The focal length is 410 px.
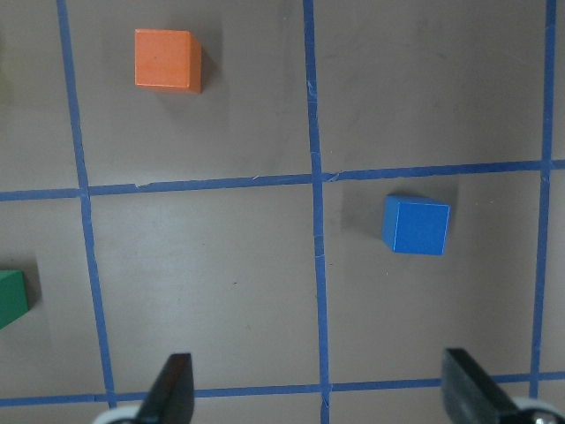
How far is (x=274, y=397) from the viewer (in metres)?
0.465

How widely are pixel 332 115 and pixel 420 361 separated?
28.9 centimetres

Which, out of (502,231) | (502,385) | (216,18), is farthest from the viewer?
(502,385)

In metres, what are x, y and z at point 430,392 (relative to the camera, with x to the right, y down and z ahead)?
(0.162, 0.208, 0.463)

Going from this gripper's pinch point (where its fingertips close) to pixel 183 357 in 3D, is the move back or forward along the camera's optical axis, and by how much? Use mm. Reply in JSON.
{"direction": "back", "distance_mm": 18}

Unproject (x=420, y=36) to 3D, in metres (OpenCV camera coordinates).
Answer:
(0.131, -0.170, 0.401)

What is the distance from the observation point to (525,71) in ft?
1.330

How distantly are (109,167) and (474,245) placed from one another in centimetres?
39.3

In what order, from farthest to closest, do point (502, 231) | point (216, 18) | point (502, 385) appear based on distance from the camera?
point (502, 385)
point (502, 231)
point (216, 18)

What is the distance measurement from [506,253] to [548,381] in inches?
6.37

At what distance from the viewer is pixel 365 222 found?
0.431 meters

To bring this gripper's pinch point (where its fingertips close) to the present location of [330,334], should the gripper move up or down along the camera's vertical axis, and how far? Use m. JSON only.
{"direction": "down", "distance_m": 0.079}

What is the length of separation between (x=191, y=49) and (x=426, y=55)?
228 mm

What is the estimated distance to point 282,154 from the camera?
0.421 m

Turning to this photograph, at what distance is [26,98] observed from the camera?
1.360 ft

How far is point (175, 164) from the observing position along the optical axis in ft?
1.391

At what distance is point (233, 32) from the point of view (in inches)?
15.83

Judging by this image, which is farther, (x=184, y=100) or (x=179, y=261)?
(x=179, y=261)

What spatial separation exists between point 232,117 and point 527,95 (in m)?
0.298

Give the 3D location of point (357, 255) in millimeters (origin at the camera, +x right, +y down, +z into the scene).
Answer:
(75, 50, 438)

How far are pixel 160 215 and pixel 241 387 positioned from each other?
0.215 metres

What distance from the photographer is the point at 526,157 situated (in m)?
0.419

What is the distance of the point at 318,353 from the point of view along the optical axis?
456 mm

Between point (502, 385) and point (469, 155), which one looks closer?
point (469, 155)

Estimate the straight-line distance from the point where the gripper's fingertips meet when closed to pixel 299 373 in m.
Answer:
0.325

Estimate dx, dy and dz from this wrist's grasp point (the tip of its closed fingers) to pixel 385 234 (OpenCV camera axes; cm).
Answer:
(8.9, -3.4, 25.9)
